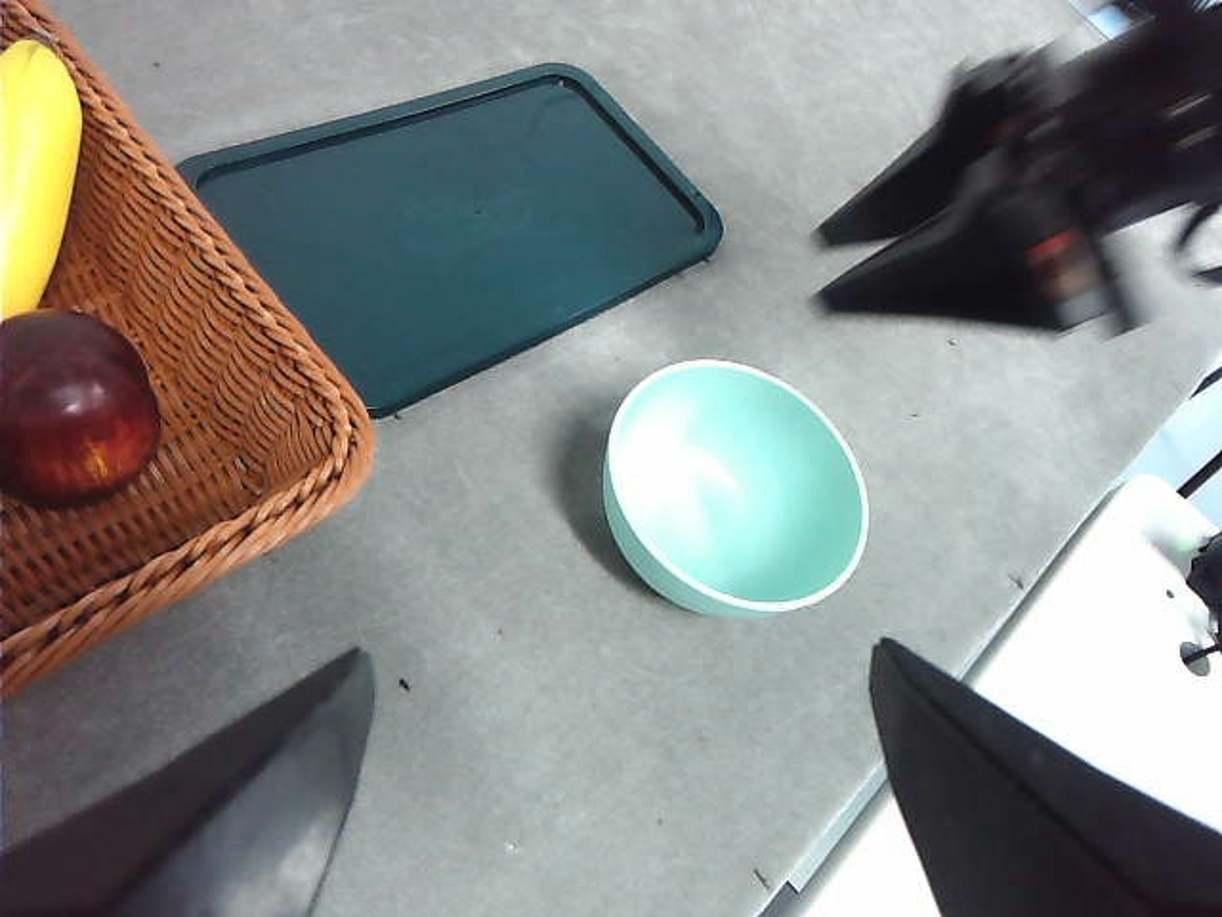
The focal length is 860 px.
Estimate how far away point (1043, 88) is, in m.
0.311
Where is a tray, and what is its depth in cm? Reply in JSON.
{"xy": [447, 220], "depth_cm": 45.9}
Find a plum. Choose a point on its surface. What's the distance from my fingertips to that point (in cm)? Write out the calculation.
Where the fingertips would meet: at (632, 668), depth ≈ 12.3 cm
Plum: at (73, 404), depth ≈ 28.1 cm
Forward = object depth - fingertip depth = 28.1 - 12.3 = 15.8 cm
Right of the fingertips ≈ -17.9 cm
Down from the fingertips ≈ -4.8 cm
Total distance = √(forward² + right² + down²) = √(15.8² + (-17.9)² + (-4.8)²) = 24.4 cm
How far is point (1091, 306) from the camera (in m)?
0.283
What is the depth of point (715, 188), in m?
0.549
